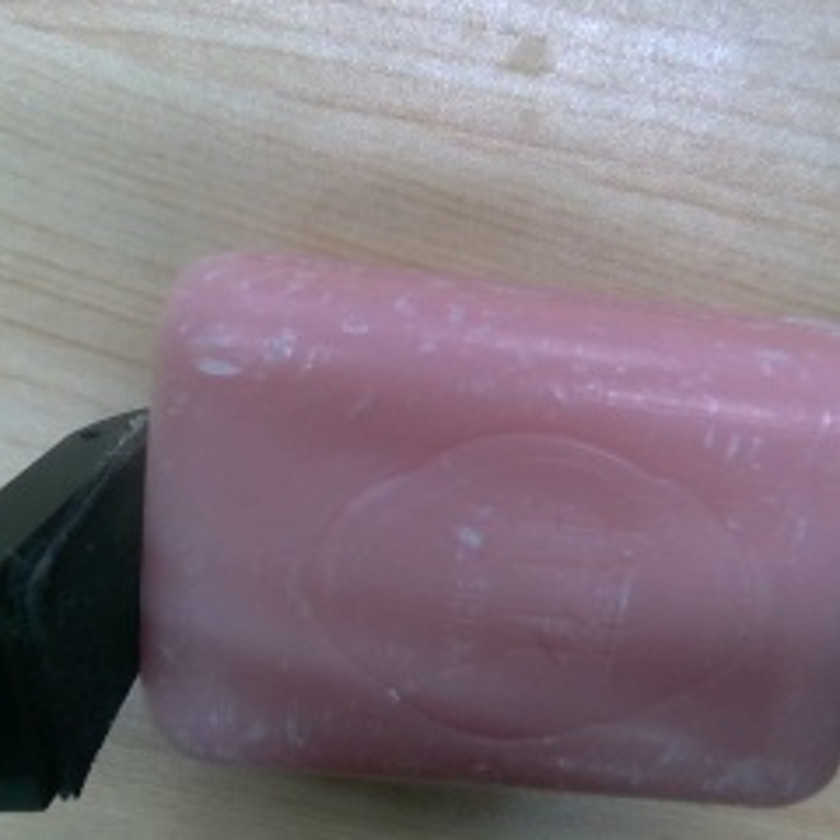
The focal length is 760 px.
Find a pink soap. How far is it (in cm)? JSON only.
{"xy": [533, 512], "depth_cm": 6.6}
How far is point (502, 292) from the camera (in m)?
0.067
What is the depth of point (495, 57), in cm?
8.4
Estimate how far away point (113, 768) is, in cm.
11.0
